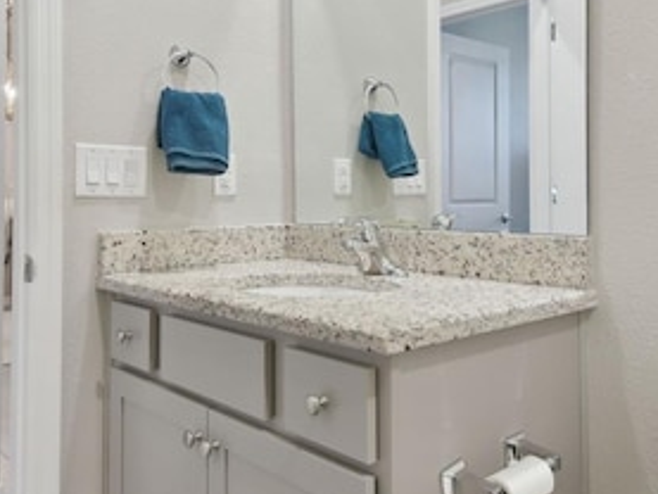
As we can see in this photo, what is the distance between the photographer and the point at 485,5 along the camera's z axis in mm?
1415

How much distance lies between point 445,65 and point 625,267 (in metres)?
0.64

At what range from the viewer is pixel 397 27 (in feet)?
5.41

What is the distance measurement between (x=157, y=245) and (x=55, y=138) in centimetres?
34

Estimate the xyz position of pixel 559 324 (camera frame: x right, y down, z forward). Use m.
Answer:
(0.42, 0.14, 1.20)

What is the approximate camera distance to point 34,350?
151 cm

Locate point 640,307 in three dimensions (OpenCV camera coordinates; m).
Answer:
(0.55, 0.10, 1.17)

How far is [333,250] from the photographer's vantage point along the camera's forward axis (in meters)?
1.78

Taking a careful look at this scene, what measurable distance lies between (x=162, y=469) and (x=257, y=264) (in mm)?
572

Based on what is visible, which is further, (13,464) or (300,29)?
(300,29)

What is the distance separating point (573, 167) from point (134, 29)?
1068 millimetres

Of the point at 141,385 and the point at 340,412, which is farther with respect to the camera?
the point at 141,385

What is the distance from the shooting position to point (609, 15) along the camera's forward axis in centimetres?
118

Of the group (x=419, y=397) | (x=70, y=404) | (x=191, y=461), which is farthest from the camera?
(x=70, y=404)

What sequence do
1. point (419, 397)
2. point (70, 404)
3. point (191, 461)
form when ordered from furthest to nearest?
point (70, 404) → point (191, 461) → point (419, 397)

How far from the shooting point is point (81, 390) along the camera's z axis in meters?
1.60

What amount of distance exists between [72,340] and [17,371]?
0.12m

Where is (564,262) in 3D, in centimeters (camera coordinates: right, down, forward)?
(45, 3, 126)

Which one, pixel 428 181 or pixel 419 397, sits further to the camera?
pixel 428 181

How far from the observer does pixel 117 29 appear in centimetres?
158

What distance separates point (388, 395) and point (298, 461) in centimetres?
23

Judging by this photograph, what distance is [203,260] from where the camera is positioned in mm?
1739

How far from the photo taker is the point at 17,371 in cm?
152
